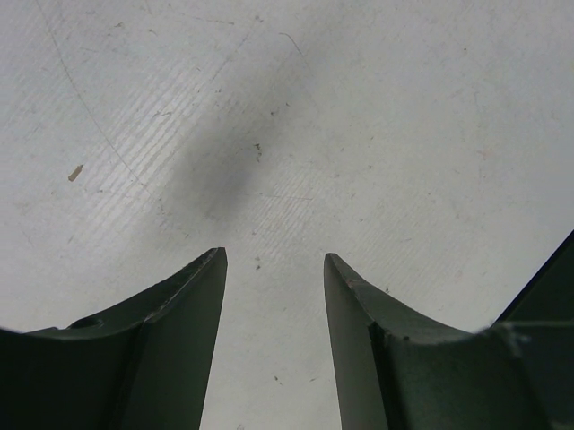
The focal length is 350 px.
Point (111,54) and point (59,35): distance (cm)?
Approx. 2.7 centimetres
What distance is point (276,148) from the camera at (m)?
Approx. 0.236 metres
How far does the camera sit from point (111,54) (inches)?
Approx. 7.9 inches
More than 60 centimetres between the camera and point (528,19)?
Nope
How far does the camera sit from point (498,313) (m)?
Approx. 0.316 metres
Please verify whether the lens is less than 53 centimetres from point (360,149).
Yep
